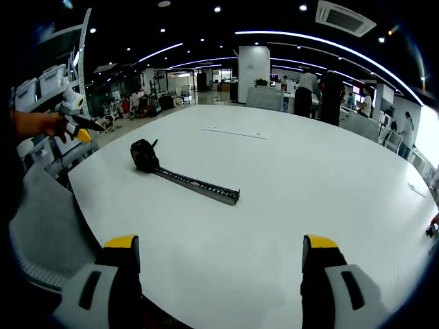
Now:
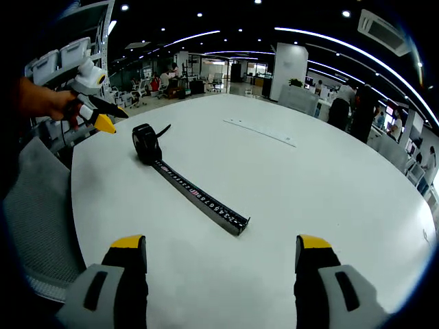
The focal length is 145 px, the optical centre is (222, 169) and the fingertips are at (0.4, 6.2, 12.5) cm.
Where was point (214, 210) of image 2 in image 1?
[212, 191]
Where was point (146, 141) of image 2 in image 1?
[146, 153]
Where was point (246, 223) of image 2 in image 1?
[238, 194]
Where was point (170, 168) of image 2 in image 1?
[169, 171]
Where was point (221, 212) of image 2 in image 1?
[218, 191]
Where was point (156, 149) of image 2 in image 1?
[154, 158]
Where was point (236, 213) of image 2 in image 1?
[229, 189]
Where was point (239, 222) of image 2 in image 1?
[233, 194]
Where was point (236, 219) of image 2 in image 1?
[230, 193]
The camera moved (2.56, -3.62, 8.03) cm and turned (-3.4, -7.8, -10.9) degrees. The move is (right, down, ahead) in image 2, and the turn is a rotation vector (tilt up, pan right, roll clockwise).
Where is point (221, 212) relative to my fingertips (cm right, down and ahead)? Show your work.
Match in image 1: (218, 191)
Lens distortion: small
Corrected for the turn = (218, 191) rotated by (3.4, 7.8, 10.9) degrees = (234, 183)
Shift in y = 183 - 212 = -29 px
Pixels from centre = 183 - 169 = 14 px
Depth = (focal length · move down - pixels from centre · move ahead) / shift = (145 · (-3.62) - 14 · 8.03) / (-29) = (-524.9 - 112.42) / (-29) = -637.32 / (-29) = 22.0 cm
Right of the camera ≈ -0.2 cm
Down from the camera ≈ 6.8 cm
Offset = (right, down, depth) - fingertips = (-0.2, 6.8, 22.0) - (0.4, 6.2, 12.5) = (-0.6, 0.6, 9.5) cm
Between the fingers? no
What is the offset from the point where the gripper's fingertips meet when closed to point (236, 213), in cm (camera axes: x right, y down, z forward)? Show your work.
Match in image 1: (229, 189)
Lens distortion: small
Corrected for the turn = (229, 189) rotated by (3.4, 7.8, 10.9) degrees = (246, 183)
Shift in y = 183 - 213 = -30 px
Pixels from centre = 183 - 169 = 14 px
Depth = (focal length · move down - pixels from centre · move ahead) / shift = (145 · (-3.62) - 14 · 8.03) / (-30) = (-524.9 - 112.42) / (-30) = -637.32 / (-30) = 21.2 cm
Right of the camera ≈ 2.1 cm
Down from the camera ≈ 6.7 cm
Offset = (right, down, depth) - fingertips = (2.1, 6.7, 21.2) - (0.4, 6.2, 12.5) = (1.7, 0.5, 8.7) cm
Between the fingers? no
